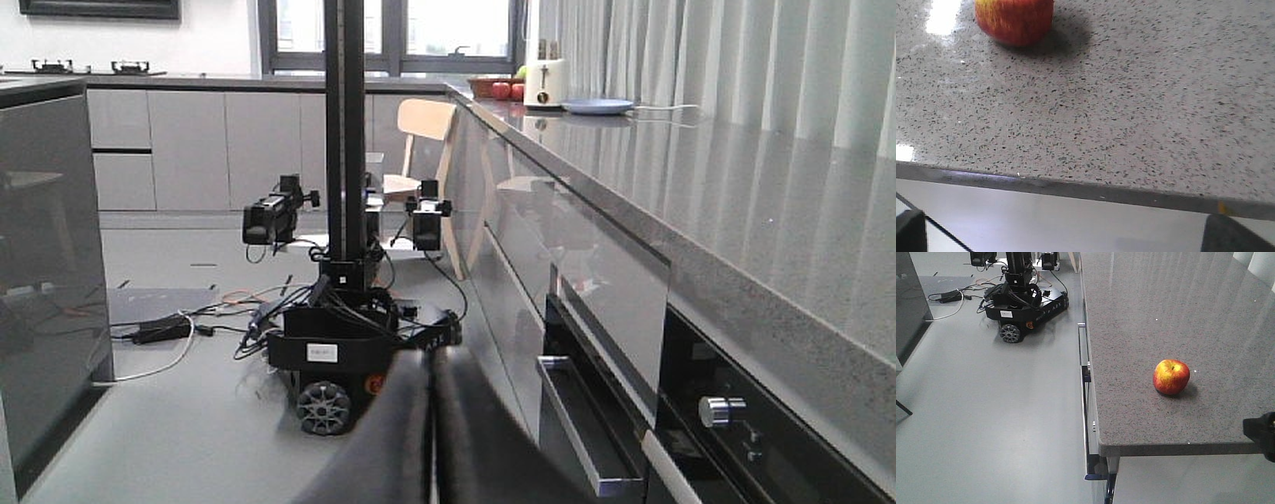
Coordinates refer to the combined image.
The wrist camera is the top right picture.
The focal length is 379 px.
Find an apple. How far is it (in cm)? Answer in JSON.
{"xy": [1015, 8], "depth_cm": 29.9}
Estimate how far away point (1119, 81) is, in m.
0.33
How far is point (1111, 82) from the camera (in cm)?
33.0
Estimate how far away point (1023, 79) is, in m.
0.33
